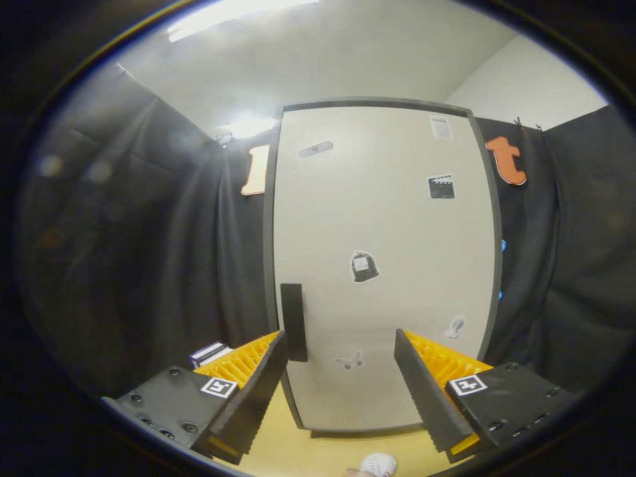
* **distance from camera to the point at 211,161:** 973 mm.
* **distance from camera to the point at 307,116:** 322 mm.
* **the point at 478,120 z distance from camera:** 619 mm.
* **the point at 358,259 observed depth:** 287 mm.
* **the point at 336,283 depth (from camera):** 291 mm.
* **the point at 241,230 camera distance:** 972 mm.
